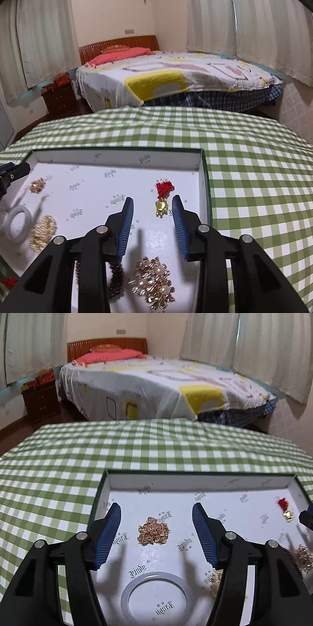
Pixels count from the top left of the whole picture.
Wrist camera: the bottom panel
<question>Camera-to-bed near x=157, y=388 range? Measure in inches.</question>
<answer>16.7 inches</answer>
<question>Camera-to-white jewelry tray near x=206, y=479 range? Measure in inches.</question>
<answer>7.8 inches</answer>
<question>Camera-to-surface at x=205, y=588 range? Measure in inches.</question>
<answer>4.6 inches</answer>
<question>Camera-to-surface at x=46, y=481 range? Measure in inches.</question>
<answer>8.1 inches</answer>
